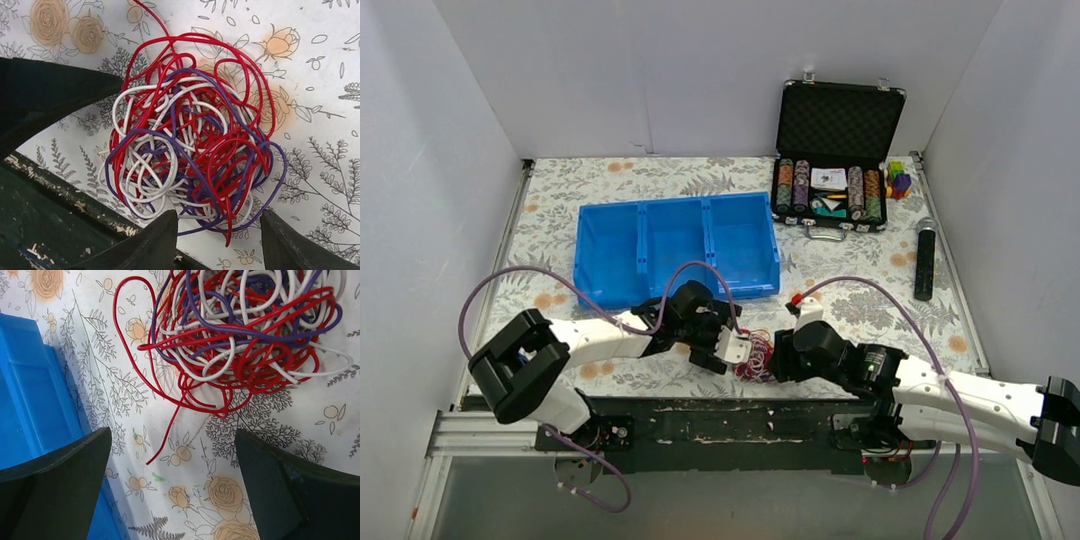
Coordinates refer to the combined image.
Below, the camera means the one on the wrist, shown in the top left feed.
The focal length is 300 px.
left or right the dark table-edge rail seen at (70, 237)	left
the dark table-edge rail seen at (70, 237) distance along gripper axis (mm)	46
